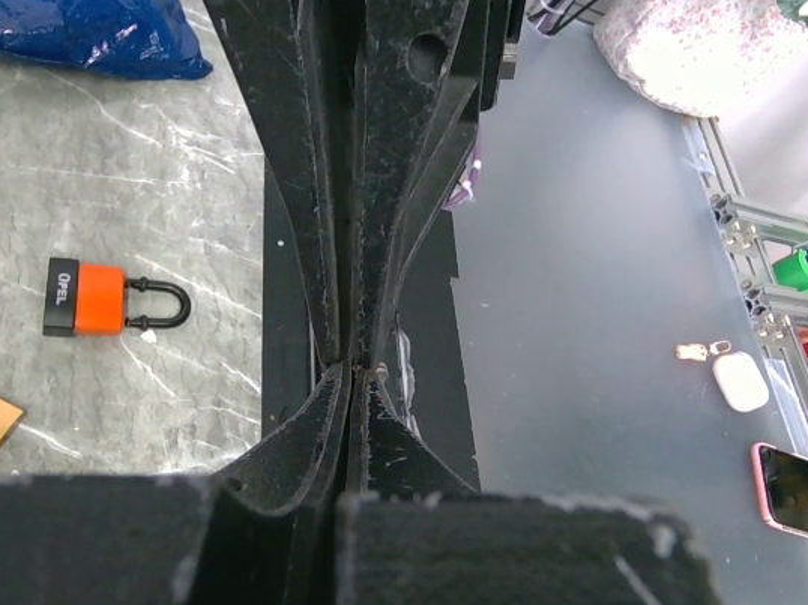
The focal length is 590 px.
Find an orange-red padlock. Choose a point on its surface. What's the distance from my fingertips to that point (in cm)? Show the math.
Where the fingertips would meet: pixel (357, 381), depth ≈ 14.9 cm
Orange-red padlock: pixel (84, 291), depth ≈ 34.4 cm
Forward = object depth - fingertip depth = 34.4 - 14.9 = 19.5 cm
Right of the fingertips ≈ -16.8 cm
Down from the fingertips ≈ -2.9 cm
Total distance = √(forward² + right² + down²) = √(19.5² + (-16.8)² + (-2.9)²) = 25.9 cm
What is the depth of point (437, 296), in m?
0.474
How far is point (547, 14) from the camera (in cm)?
68.8
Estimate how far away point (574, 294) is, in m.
0.542
